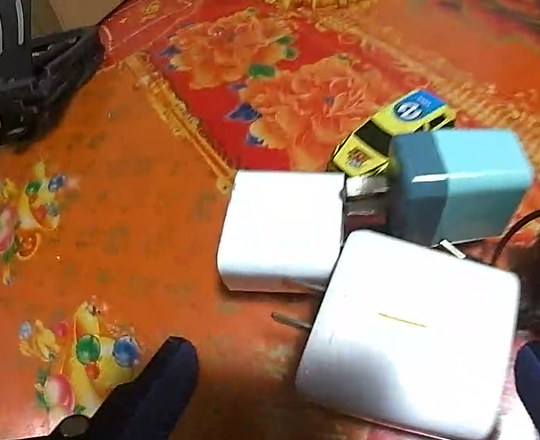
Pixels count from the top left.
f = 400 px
Where in the image can you see a light blue charger?
Answer:
(462, 183)
camera to the large white charger block at (410, 333) distance pls
Report lengths in cm.
Answer:
About 10 cm.
From where this photo was taken, how far away is the smaller white charger, in cm?
Answer:
About 13 cm.
